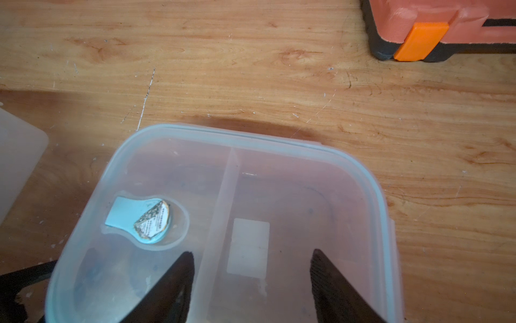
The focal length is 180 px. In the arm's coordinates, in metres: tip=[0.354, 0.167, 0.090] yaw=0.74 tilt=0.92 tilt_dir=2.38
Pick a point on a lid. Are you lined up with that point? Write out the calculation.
Lid: pixel (242, 199)
Where the gripper would land if lowered vertically: (260, 257)
Error right in the picture ≈ -0.018 m
Error up in the picture ≈ 0.050 m
Picture right, in the arm's axes = (cos(yaw), sin(yaw)) = (cos(0.74), sin(0.74)) = (0.738, 0.674)
Picture up, in the arm's axes = (-sin(yaw), cos(yaw)) = (-0.674, 0.738)
Move = error right × picture right + error up × picture up = -0.018 × (0.738, 0.674) + 0.050 × (-0.674, 0.738) = (-0.047, 0.025) m
New position = tip + move = (0.354, 0.167) + (-0.047, 0.025) = (0.307, 0.192) m
Length of the move = √((-0.047)² + 0.025²) = 0.053 m
Lined up (within 0.02 m)? 0.053 ≥ 0.02, so no
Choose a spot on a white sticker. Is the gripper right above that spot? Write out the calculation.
White sticker: pixel (250, 236)
Where the gripper would land if lowered vertically: (260, 257)
Error right in the picture ≈ -0.010 m
Error up in the picture ≈ 0.017 m
Picture right, in the arm's axes = (cos(yaw), sin(yaw)) = (cos(0.74), sin(0.74)) = (0.738, 0.674)
Picture up, in the arm's axes = (-sin(yaw), cos(yaw)) = (-0.674, 0.738)
Move = error right × picture right + error up × picture up = -0.010 × (0.738, 0.674) + 0.017 × (-0.674, 0.738) = (-0.019, 0.006) m
New position = tip + move = (0.354, 0.167) + (-0.019, 0.006) = (0.335, 0.173) m
Length of the move = √((-0.019)² + 0.006²) = 0.01992 m
Lined up (within 0.02 m)? 0.01992 < 0.02, so yes
